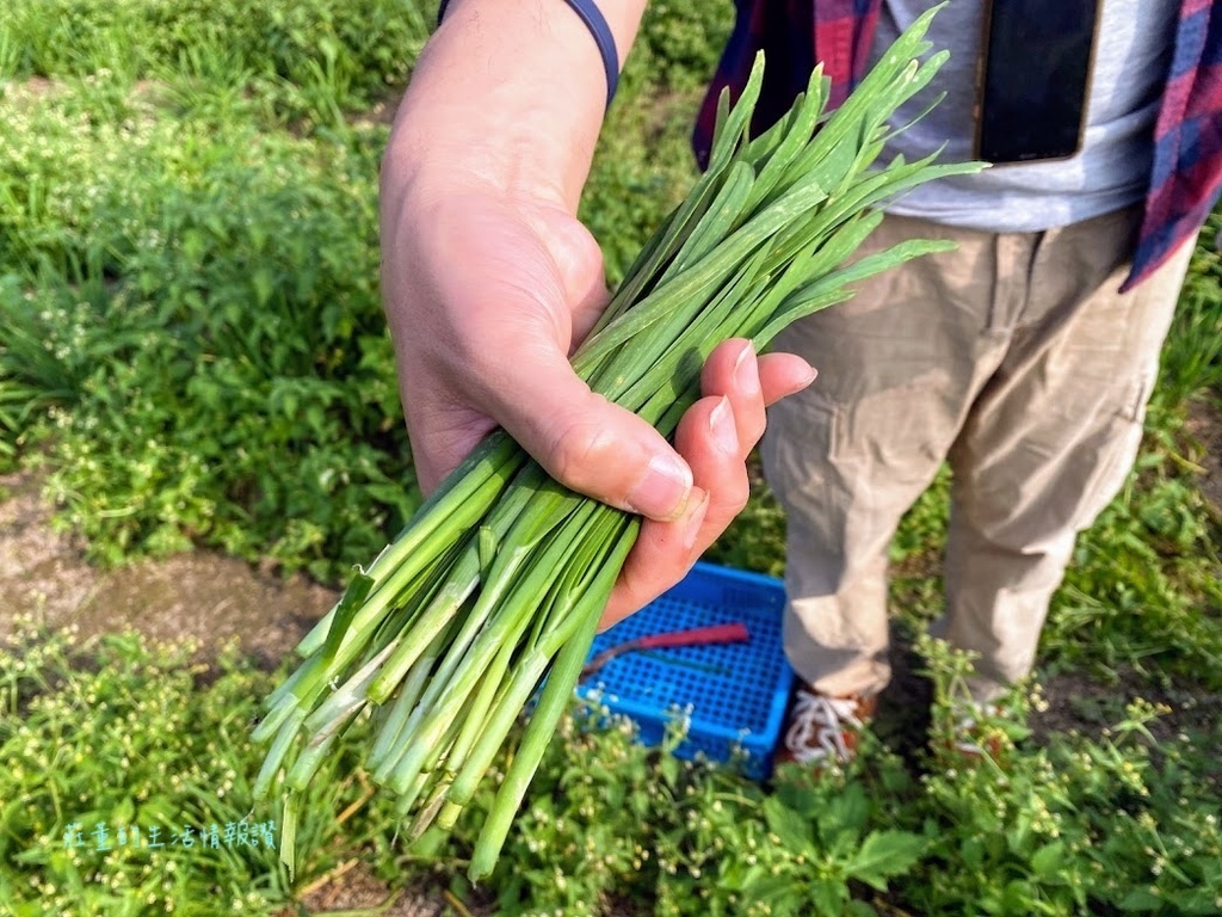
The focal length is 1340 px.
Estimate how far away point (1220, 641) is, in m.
2.276
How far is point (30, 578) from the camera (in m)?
2.539
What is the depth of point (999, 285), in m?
1.695
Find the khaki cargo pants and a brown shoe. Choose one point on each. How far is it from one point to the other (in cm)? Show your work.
Khaki cargo pants: at (975, 406), depth ≈ 189.3 cm
Brown shoe: at (822, 727), depth ≈ 217.0 cm
Offset across the image ≈ 54.0 cm
Depth offset = 217.0 - 189.3 = 27.7 cm
Distance = sqrt(offset across the image^2 + depth offset^2) = sqrt(54.0^2 + 27.7^2) = 60.7 cm
